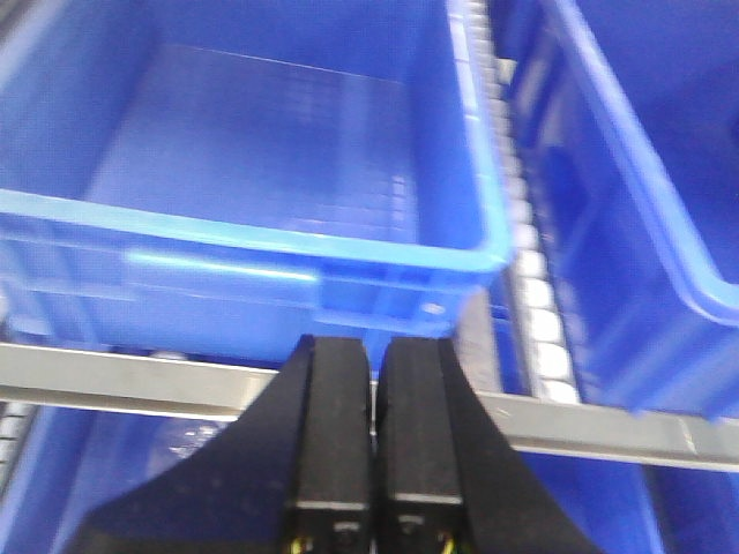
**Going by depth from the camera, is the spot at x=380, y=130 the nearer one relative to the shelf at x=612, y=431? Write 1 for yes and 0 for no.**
0

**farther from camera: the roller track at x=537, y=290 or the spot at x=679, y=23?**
The spot at x=679, y=23.

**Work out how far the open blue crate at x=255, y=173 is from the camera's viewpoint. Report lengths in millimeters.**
541mm.

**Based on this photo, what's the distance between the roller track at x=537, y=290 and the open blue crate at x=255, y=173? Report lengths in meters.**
0.289m.

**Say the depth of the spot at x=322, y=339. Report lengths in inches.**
4.8in.

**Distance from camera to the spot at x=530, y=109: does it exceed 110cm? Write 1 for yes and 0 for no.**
0

